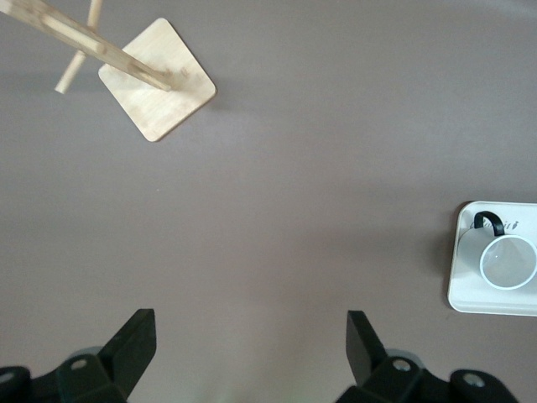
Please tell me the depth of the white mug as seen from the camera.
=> 59.5 centimetres
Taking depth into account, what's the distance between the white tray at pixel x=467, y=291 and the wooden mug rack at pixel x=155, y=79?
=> 67.5 centimetres
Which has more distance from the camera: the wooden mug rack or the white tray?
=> the white tray
